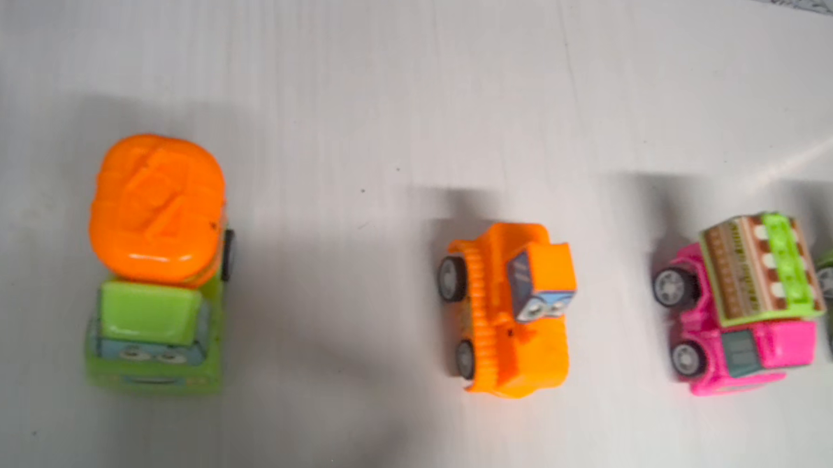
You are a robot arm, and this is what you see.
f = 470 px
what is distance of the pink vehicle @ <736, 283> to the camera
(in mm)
140
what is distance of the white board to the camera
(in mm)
161
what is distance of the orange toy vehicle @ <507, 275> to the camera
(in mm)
125
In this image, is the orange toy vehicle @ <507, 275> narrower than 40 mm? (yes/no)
Yes
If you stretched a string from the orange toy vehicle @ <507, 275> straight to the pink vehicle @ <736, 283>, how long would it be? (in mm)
74
